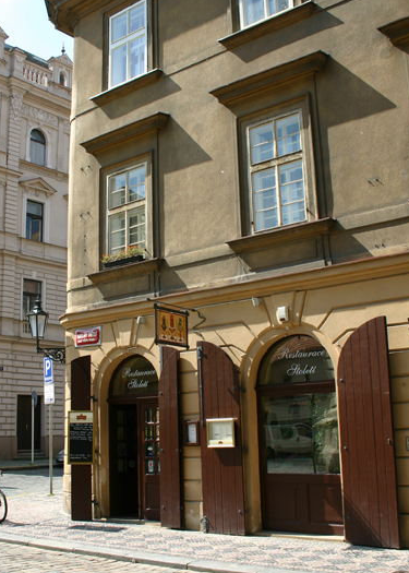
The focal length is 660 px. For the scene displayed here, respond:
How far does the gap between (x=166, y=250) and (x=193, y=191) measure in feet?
4.09

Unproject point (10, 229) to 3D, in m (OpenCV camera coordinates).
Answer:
(-9.71, -2.84, 32.76)

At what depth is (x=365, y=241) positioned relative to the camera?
10.1m

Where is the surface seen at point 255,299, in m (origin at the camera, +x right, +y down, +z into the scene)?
(0.85, 0.21, 10.96)

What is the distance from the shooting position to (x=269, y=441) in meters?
10.9

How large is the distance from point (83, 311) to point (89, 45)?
6262mm

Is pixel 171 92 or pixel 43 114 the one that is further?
pixel 43 114

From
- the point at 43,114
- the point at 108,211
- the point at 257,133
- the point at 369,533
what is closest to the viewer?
the point at 369,533

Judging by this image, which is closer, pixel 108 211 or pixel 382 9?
pixel 382 9

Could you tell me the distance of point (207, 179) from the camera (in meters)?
12.2

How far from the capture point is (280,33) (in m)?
11.5

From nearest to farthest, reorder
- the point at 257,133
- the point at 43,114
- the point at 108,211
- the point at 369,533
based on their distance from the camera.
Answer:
1. the point at 369,533
2. the point at 257,133
3. the point at 108,211
4. the point at 43,114

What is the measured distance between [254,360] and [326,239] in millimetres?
2316

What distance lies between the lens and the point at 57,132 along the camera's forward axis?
119 ft

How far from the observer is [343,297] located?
1017cm

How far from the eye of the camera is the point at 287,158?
11079mm

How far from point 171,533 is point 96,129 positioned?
849 centimetres

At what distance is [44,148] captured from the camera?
35736mm

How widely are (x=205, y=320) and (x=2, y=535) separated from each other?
5.00 m

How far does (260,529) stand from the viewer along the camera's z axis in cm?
1077

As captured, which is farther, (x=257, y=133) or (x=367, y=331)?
(x=257, y=133)

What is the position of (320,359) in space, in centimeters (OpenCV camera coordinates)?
(181, 114, 1045)

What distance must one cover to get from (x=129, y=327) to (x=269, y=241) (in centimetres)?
349
